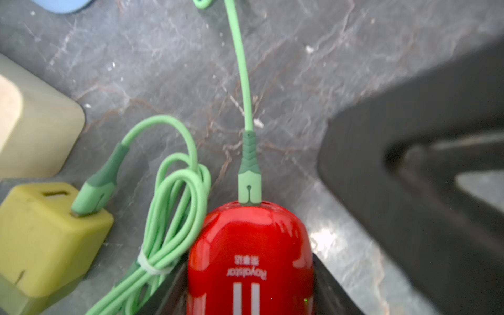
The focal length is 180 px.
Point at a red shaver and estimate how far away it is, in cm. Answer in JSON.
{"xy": [250, 246], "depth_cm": 6.7}
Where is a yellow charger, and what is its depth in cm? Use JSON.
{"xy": [49, 234], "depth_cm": 7.9}
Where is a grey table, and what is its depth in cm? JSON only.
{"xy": [368, 54], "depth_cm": 9.8}
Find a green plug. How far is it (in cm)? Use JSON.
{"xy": [250, 180], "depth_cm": 7.9}
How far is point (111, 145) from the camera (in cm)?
10.5
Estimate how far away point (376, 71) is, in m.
0.098
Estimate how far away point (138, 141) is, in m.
0.104
